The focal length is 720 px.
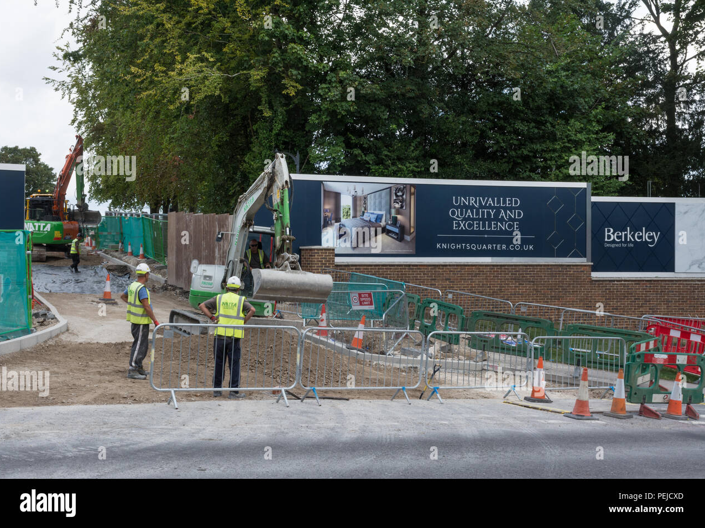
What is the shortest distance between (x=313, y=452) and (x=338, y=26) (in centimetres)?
2347

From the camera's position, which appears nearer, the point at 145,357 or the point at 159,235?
the point at 145,357

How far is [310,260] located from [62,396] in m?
11.1

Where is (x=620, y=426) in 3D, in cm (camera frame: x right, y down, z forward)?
(399, 242, 1077)

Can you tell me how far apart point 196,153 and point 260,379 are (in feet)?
70.5

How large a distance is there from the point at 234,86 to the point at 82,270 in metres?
9.46

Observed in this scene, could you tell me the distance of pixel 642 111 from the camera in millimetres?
36830

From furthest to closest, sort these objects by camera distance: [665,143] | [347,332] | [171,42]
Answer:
[665,143] > [171,42] > [347,332]

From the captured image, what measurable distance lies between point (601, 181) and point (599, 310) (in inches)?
456

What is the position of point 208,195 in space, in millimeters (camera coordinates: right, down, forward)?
(-6648, -3145, 33274)

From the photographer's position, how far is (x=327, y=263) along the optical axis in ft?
69.7

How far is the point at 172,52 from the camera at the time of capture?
1065 inches

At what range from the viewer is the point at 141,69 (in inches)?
1072

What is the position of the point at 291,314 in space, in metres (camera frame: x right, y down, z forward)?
(-1.67, 1.37, 19.61)

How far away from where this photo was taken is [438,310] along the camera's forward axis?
719 inches

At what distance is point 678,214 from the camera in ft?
83.9

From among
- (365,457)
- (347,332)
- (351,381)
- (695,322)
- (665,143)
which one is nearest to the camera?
(365,457)

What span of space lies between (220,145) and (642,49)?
88.1 ft

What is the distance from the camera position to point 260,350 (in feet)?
43.7

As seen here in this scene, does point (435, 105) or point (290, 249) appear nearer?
point (290, 249)

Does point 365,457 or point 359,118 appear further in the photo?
point 359,118

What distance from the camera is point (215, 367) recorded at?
11029 millimetres

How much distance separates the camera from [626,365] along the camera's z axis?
12779 millimetres
